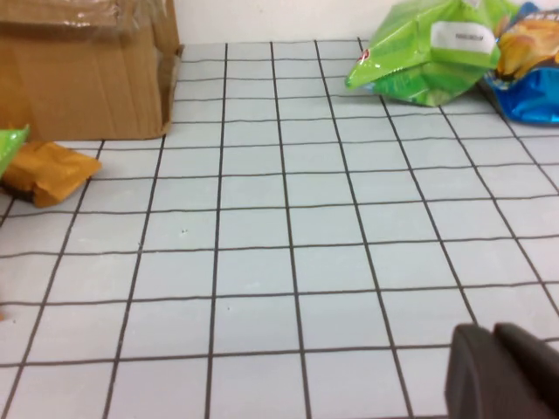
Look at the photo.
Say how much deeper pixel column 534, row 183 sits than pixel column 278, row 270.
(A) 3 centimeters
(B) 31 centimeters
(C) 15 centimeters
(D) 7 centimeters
D
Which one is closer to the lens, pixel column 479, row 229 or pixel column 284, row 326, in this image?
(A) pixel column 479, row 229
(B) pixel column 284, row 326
B
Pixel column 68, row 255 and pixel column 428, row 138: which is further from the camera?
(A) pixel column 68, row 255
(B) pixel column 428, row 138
B
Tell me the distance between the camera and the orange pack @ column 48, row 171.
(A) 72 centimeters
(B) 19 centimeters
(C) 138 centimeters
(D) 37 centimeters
D
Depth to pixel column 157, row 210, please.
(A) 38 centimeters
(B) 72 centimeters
A
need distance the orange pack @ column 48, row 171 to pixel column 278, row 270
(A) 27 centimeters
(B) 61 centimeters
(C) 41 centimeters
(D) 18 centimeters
D
